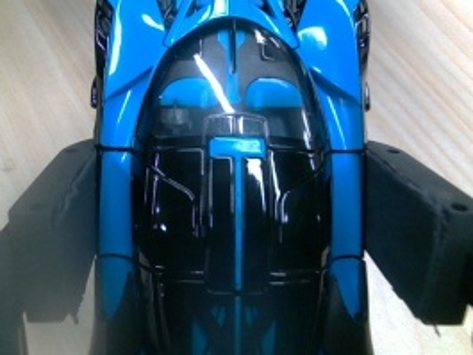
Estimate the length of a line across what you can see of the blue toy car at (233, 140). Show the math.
Physical size ~ 5.6 cm
Endpoints: (95, 140), (362, 141)
Size in pixels = sqrt((362 - 95)**2 + (141 - 140)**2) = 267 px
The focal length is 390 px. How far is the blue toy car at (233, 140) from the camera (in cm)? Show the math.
Distance from the camera = focal length * physical size / size in pixels = 390 * 5.6 / 267 = 8.2 cm
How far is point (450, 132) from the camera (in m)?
0.155
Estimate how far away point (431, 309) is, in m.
0.065
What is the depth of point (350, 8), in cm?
8.4
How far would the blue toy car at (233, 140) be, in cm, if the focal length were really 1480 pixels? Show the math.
Distance from the camera = focal length * physical size / size in pixels = 1480 * 5.6 / 267 = 31.0 cm
